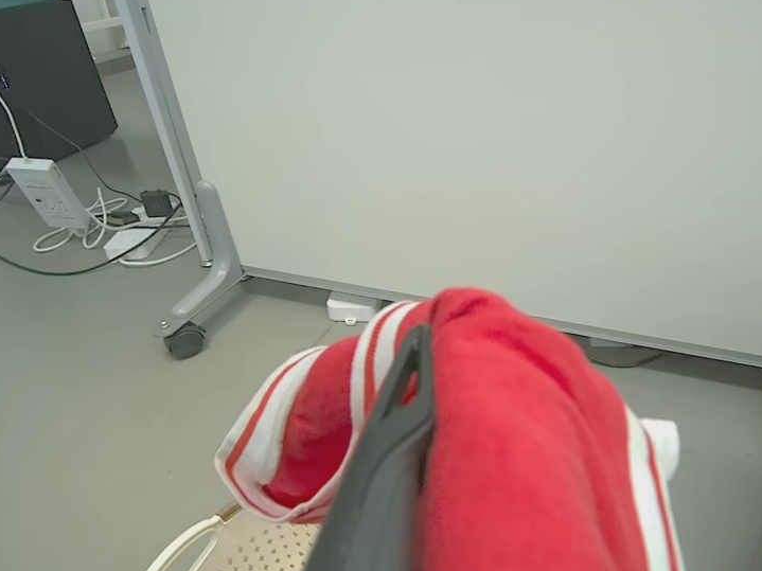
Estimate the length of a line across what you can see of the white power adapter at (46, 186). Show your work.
Actual span ≈ 20.1 cm
Opposite edges: (24, 158), (80, 231)
Span in the image = sqrt((80 - 24)^2 + (231 - 158)^2) = 92 px
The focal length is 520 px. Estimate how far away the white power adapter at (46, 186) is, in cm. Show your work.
Depth = focal length * actual span / span in the image = 520 * 20.1 / 92 = 113.6 cm
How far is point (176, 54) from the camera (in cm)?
74.0
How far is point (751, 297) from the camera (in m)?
0.66
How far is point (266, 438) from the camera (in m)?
0.14
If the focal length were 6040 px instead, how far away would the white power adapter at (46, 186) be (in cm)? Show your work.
Depth = focal length * actual span / span in the image = 6040 * 20.1 / 92 = 1319.6 cm
